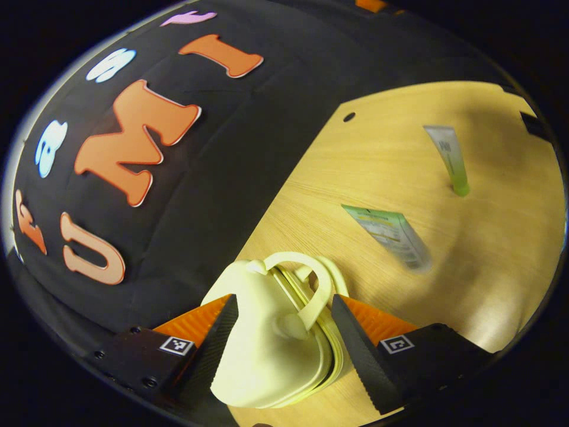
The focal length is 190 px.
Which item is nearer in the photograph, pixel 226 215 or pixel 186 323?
pixel 186 323

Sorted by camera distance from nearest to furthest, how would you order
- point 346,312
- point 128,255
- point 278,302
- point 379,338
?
point 379,338
point 346,312
point 278,302
point 128,255

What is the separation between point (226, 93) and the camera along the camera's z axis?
1.558 ft

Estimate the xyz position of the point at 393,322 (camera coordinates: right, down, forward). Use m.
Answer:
(0.065, 0.073, 0.080)

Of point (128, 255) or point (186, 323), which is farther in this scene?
point (128, 255)

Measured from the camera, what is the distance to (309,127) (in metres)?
0.62

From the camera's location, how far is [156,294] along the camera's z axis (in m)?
0.58

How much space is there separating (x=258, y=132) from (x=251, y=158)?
0.337 ft

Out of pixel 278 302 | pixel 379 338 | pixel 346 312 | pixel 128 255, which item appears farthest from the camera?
pixel 128 255

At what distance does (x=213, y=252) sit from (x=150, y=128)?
0.54 metres

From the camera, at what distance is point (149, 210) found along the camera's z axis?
0.51 meters

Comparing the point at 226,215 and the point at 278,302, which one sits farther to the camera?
the point at 226,215

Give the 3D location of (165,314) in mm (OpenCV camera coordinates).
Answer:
(-536, 509, 611)

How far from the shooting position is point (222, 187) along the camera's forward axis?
60.2cm

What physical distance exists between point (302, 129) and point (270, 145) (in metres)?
0.14

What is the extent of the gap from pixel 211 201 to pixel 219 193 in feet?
0.13

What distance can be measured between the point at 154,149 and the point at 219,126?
0.745ft

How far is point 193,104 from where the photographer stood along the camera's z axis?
45.5cm

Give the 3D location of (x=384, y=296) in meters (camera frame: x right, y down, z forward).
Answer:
(0.125, 0.115, 0.190)

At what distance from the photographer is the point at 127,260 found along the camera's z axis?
507 mm

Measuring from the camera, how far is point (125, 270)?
0.51 m

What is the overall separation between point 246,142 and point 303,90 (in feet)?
1.04

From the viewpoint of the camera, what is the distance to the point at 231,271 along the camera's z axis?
0.28 m
